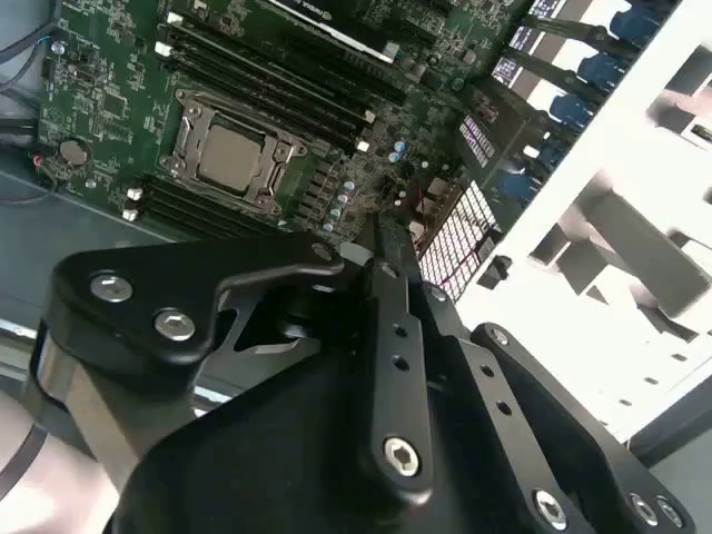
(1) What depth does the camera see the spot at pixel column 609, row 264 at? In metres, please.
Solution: 0.354 metres
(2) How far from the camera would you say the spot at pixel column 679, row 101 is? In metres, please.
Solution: 0.321 metres
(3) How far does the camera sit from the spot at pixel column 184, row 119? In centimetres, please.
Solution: 32.5 centimetres
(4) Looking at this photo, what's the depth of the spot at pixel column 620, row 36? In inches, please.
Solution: 7.3 inches
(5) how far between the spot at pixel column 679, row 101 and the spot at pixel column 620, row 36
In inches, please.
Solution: 7.3 inches
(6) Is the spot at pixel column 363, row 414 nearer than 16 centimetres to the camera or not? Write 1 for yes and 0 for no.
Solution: 1
